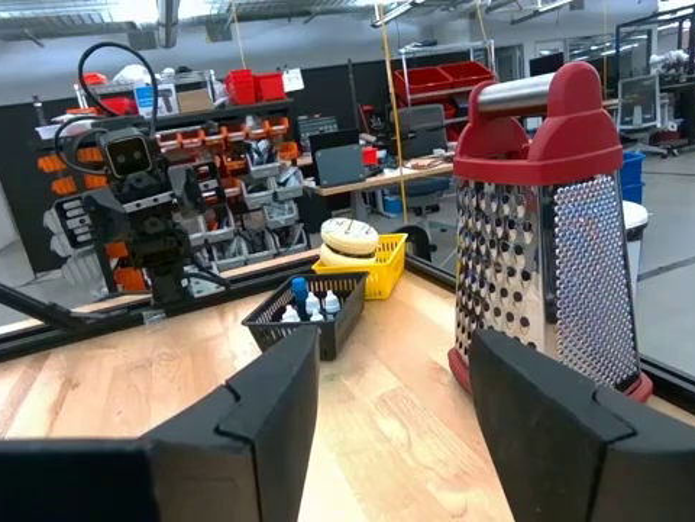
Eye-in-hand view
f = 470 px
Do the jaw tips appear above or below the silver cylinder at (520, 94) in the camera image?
Below
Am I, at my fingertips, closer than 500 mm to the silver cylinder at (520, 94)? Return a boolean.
True
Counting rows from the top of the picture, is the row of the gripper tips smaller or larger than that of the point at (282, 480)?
Smaller
